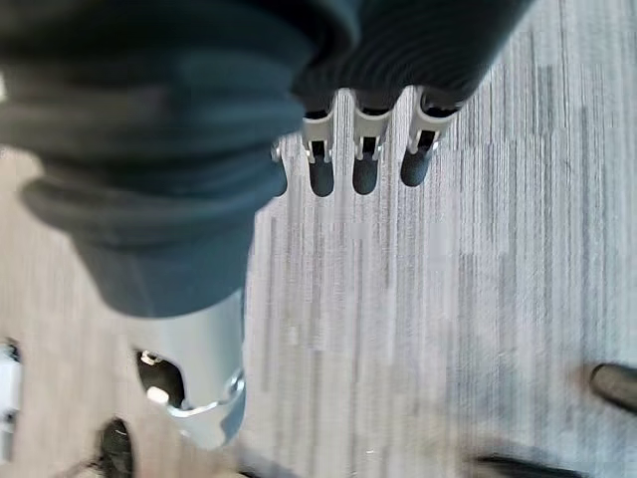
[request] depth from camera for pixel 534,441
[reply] Looks like 51.6 cm.
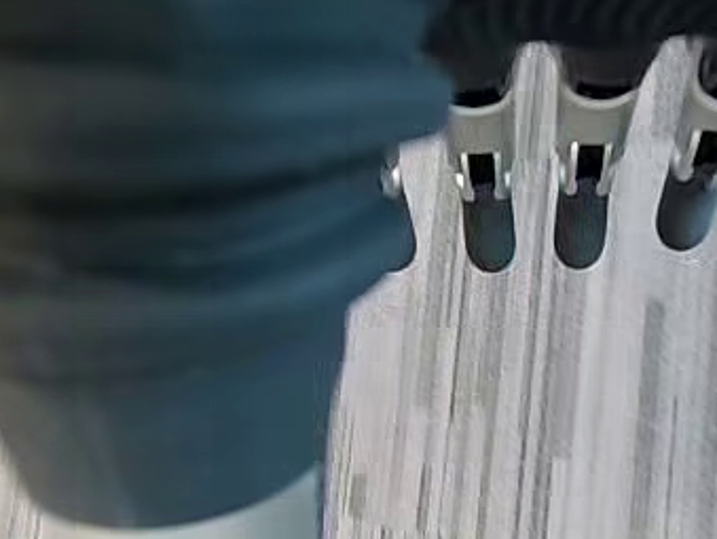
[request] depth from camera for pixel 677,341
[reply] Looks like 61.3 cm.
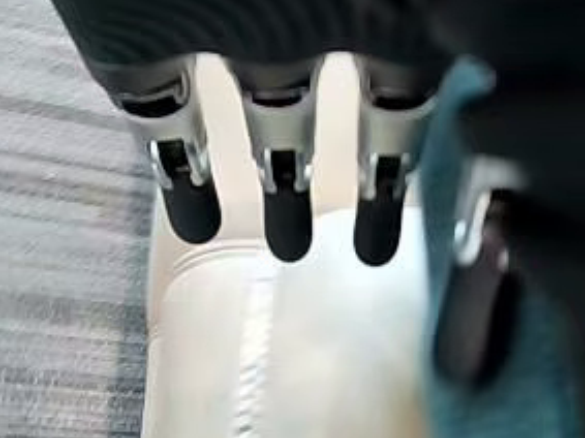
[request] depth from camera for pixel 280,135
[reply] Looks like 15.8 cm.
